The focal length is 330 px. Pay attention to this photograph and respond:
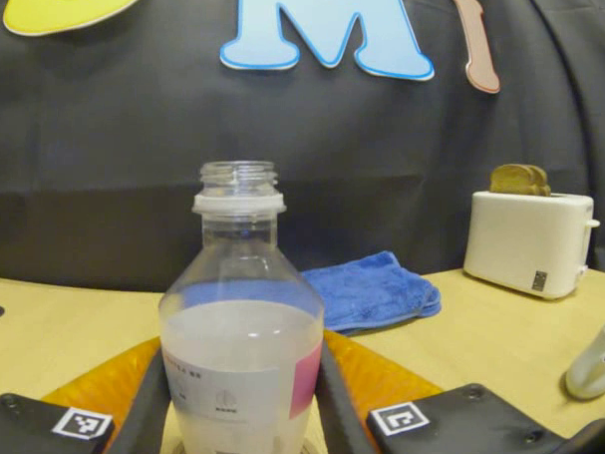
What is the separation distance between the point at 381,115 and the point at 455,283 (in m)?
0.34

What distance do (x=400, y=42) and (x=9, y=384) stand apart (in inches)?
30.69

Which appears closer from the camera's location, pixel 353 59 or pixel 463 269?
pixel 353 59

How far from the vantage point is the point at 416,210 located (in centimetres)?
53.7

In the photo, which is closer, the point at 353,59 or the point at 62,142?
the point at 62,142

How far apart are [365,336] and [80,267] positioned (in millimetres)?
430

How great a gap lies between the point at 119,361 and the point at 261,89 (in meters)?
0.43

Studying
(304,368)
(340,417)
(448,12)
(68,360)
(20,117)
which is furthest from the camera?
(448,12)

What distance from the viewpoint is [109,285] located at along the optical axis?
42.9cm

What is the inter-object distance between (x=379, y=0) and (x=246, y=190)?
23.72 inches

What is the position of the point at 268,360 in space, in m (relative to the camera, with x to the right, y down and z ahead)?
(-0.009, 0.048, 0.093)

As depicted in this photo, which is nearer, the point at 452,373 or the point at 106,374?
the point at 106,374

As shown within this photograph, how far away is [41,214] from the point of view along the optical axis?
0.37 meters

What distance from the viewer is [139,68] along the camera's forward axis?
0.36 metres

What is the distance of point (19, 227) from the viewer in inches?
14.19

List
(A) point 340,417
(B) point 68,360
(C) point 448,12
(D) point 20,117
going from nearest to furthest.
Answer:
1. (A) point 340,417
2. (B) point 68,360
3. (D) point 20,117
4. (C) point 448,12

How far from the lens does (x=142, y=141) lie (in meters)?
0.39

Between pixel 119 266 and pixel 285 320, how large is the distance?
16.80 inches

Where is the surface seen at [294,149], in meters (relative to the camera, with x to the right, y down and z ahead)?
(-0.009, -0.128, 0.451)

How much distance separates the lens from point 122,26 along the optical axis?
0.34 metres

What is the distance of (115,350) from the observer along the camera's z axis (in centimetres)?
28.4

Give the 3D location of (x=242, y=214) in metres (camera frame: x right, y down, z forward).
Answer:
(-0.019, -0.005, 0.101)

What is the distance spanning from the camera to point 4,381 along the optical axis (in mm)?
169
